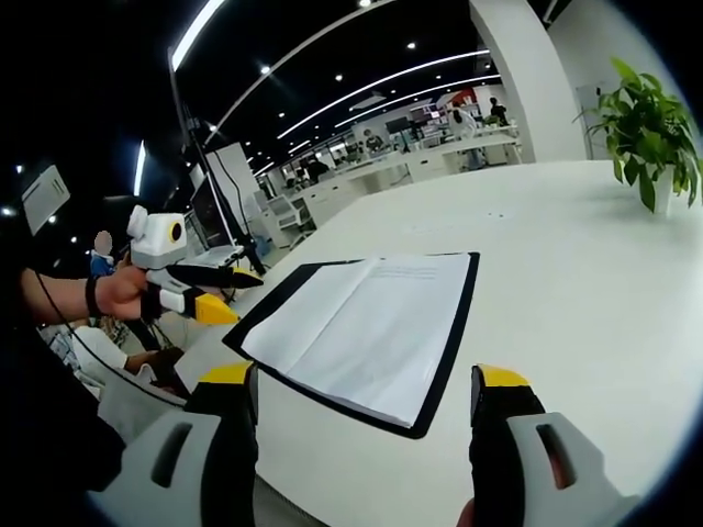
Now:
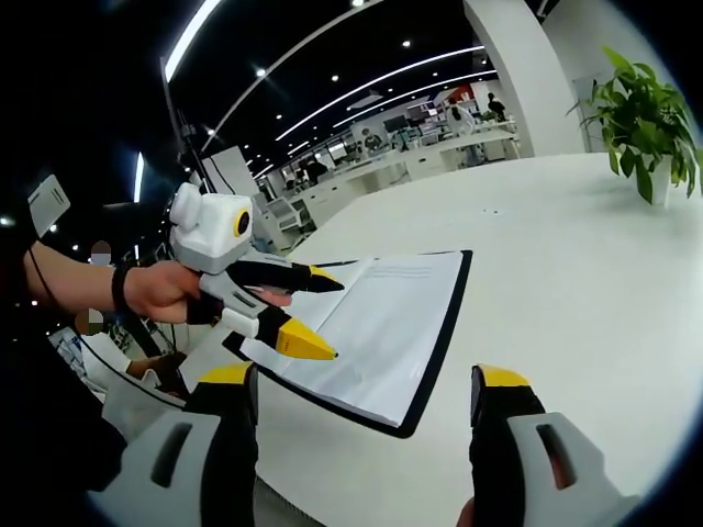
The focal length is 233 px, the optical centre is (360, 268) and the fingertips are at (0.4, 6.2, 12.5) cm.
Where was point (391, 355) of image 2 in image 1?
[402, 356]
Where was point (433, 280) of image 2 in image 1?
[440, 281]
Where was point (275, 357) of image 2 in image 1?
[279, 356]
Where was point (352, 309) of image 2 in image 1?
[359, 308]
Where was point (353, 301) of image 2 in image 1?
[359, 300]
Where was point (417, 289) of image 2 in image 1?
[425, 289]
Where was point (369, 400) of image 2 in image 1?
[380, 400]
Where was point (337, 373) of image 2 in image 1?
[346, 373]
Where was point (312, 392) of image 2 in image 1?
[319, 392]
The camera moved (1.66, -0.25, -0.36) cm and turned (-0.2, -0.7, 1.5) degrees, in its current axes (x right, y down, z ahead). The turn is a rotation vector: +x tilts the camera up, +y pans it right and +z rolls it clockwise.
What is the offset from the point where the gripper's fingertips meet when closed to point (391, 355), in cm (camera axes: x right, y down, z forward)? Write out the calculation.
Match in image 1: (402, 356)
Lens distortion: small
With the camera's turn undone = (402, 356) rotated by (0.2, 0.7, -1.5) degrees = (407, 354)
Parallax in x = 407 − 391 = 16 px
Pixels from centre = 407 − 360 = 47 px
Depth = (focal length × move right − pixels from centre × move ahead) / parallax = (233 × 1.66 − 47 × (-0.36)) / 16 = (386.78 − (-16.92)) / 16 = 403.7 / 16 = 25.2 cm
Right of the camera ≈ 3.6 cm
Down from the camera ≈ 10.0 cm
From the fingertips = (right, down, depth) − fingertips = (3.6, 10.0, 25.2) − (0.4, 6.2, 12.5) = (3.2, 3.8, 12.7) cm
If I closed now, would that point be between the fingertips? no
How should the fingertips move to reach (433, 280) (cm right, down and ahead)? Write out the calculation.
Match in image 1: (440, 281)
Lens distortion: too large to triangulate
Depth ≈ 34.7 cm
Right of the camera ≈ 11.2 cm
Down from the camera ≈ 1.8 cm
From the fingertips = (right, down, depth) − fingertips = (11.2, 1.8, 34.7) − (0.4, 6.2, 12.5) = (10.8, -4.4, 22.2) cm
If I closed now, would that point be between the fingertips? no
